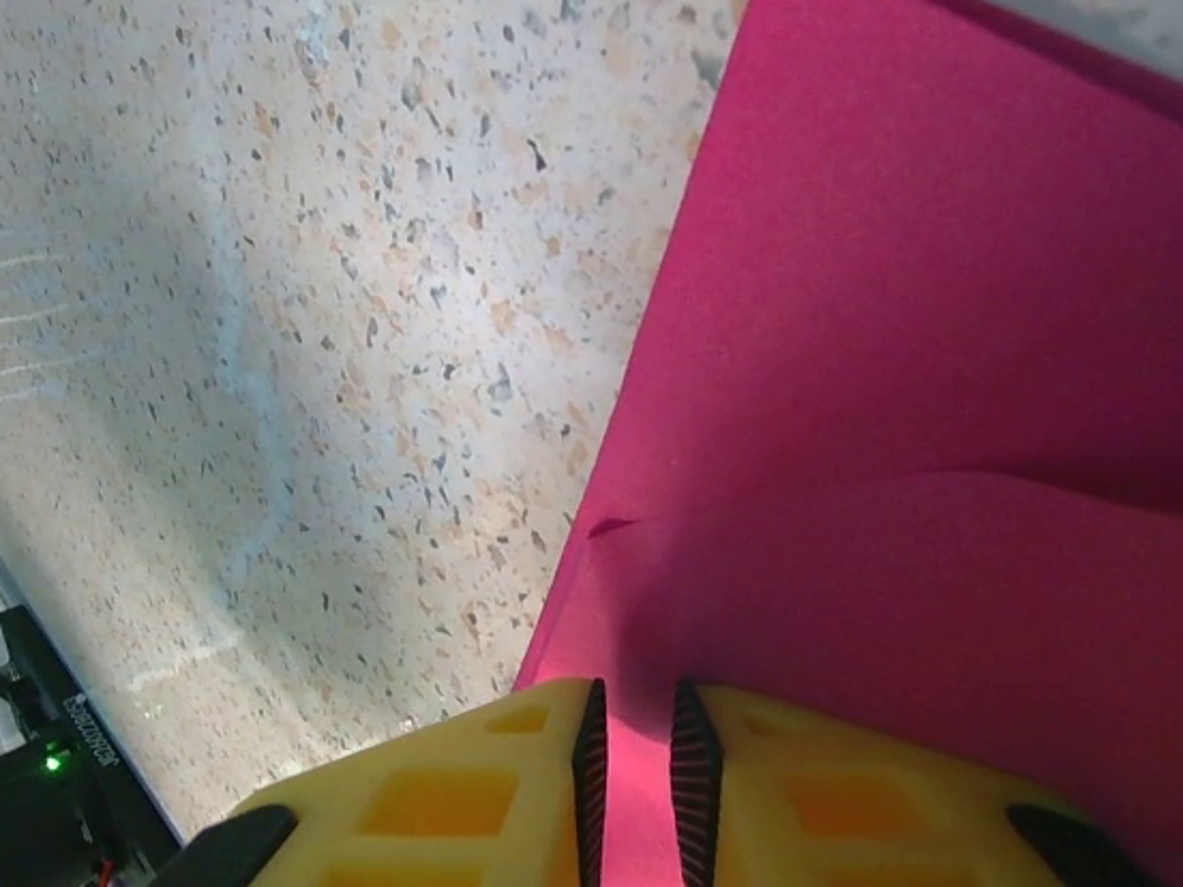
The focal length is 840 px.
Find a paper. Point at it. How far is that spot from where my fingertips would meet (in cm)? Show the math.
Where the fingertips would meet: at (647, 718), depth ≈ 9.3 cm
Paper: at (954, 253), depth ≈ 5.8 cm
Ahead = object depth - fingertip depth = 5.8 - 9.3 = -3.5 cm
Right of the fingertips ≈ 2.1 cm
Down from the fingertips ≈ -4.5 cm
Straight-line distance = √(ahead² + right² + down²) = √((-3.5)² + 2.1² + (-4.5)²) = 6.1 cm
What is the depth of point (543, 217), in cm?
8.7
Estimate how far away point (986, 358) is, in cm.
5.9
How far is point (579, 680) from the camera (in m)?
0.087
